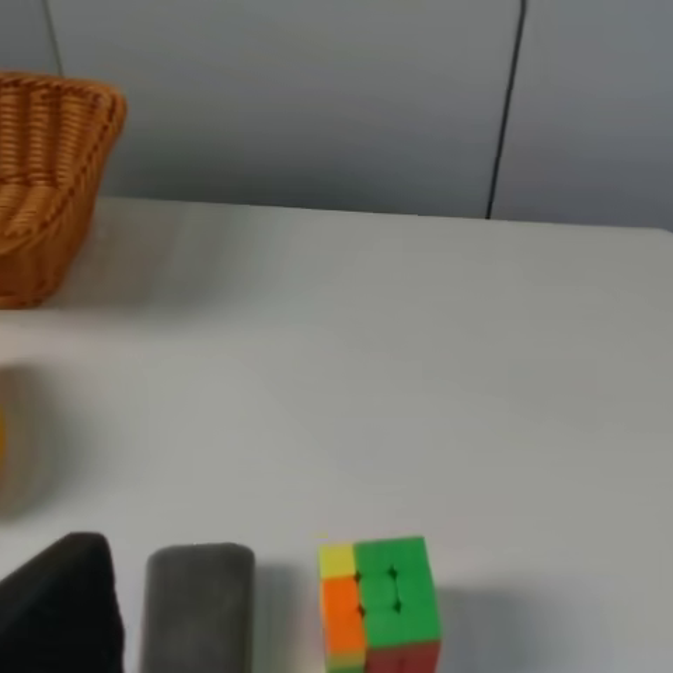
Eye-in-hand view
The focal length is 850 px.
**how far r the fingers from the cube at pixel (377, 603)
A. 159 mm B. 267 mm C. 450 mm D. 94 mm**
B

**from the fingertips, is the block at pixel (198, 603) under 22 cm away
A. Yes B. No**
B

